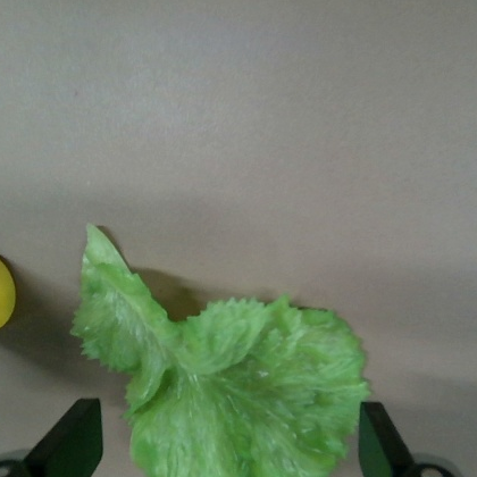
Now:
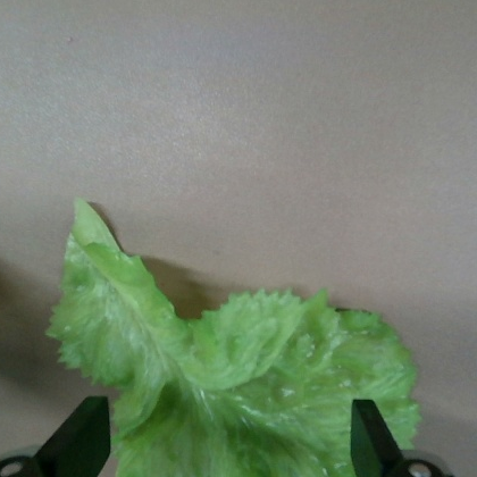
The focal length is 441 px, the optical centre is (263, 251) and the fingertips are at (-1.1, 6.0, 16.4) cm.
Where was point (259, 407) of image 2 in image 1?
[240, 386]
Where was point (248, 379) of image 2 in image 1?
[229, 365]
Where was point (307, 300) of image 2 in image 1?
[271, 303]
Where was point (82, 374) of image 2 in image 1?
[100, 363]
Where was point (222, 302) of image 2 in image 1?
[202, 309]
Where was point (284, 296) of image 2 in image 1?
[250, 303]
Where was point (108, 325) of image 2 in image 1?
[118, 324]
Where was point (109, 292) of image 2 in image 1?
[118, 298]
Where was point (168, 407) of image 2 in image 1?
[168, 387]
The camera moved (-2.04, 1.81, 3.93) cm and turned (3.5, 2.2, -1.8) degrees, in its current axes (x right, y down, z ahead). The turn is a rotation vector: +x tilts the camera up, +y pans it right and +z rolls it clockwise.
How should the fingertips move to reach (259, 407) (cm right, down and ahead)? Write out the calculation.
Match in image 1: (240, 386)
Lens distortion: small
With the camera's turn undone = (240, 386) rotated by (-3.5, -2.2, 1.8) degrees = (218, 415)
Parallax in x = 218 - 259 = -41 px
Pixels from centre = 218 - 263 = -45 px
Depth = (focal length * move right - pixels from centre * move ahead) / parallax = (441 * (-2.04) - (-45) * 3.93) / (-41) = (-899.64 - (-176.85)) / (-41) = -722.79 / (-41) = 17.6 cm
Right of the camera = (x - centre x) * depth / focal length = (259 - 263) * 17.6 / 441 = -0.2 cm
Down from the camera = (y - centre y) * depth / focal length = (407 - 251) * 17.6 / 441 = 6.2 cm
Offset = (right, down, depth) - fingertips = (-0.2, 6.2, 17.6) - (-1.1, 6.0, 16.4) = (0.9, 0.2, 1.2) cm
Between the fingers? maybe
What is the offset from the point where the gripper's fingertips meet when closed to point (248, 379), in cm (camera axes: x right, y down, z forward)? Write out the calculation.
Match in image 1: (229, 365)
Lens distortion: small
With the camera's turn undone = (229, 365) rotated by (-3.5, -2.2, 1.8) degrees = (207, 393)
Parallax in x = 207 - 248 = -41 px
Pixels from centre = 207 - 263 = -56 px
Depth = (focal length * move right - pixels from centre * move ahead) / parallax = (441 * (-2.04) - (-56) * 3.93) / (-41) = (-899.64 - (-220.08)) / (-41) = -679.56 / (-41) = 16.6 cm
Right of the camera = (x - centre x) * depth / focal length = (248 - 263) * 16.6 / 441 = -0.6 cm
Down from the camera = (y - centre y) * depth / focal length = (379 - 251) * 16.6 / 441 = 4.8 cm
Offset = (right, down, depth) - fingertips = (-0.6, 4.8, 16.6) - (-1.1, 6.0, 16.4) = (0.5, -1.2, 0.2) cm
Between the fingers? maybe
